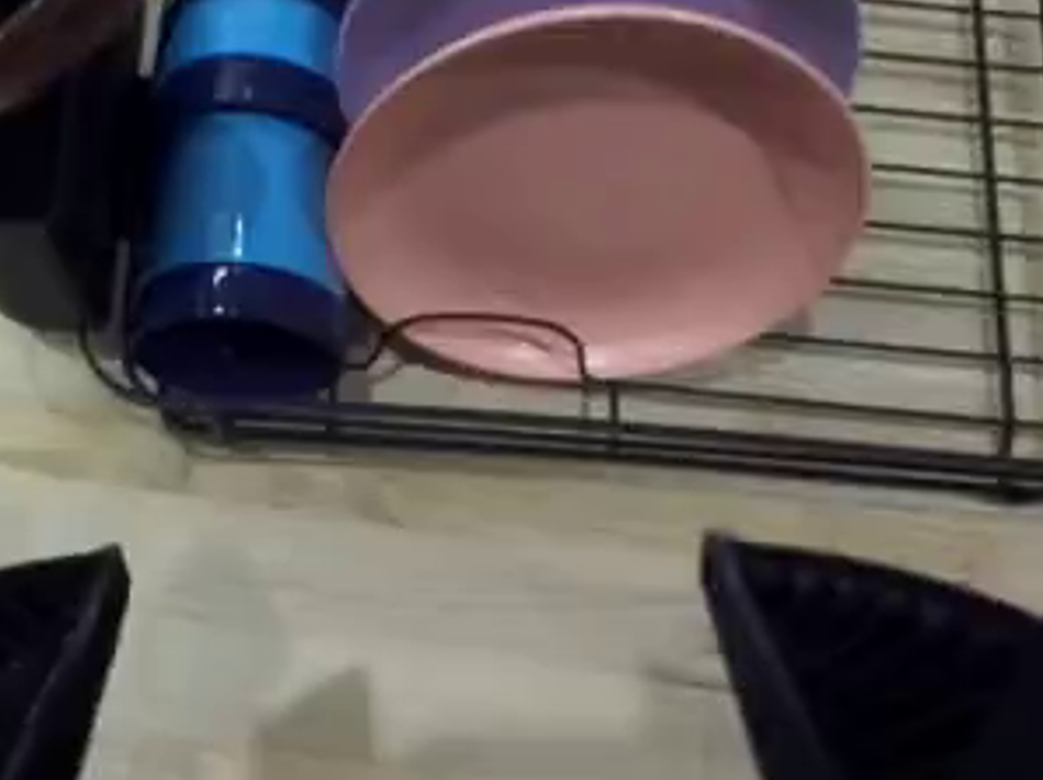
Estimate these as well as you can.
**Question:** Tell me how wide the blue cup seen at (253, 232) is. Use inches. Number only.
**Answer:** 2.4

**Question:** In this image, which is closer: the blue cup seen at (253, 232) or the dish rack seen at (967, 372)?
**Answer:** blue cup

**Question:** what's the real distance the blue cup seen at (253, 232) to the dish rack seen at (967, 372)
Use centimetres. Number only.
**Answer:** 31.0

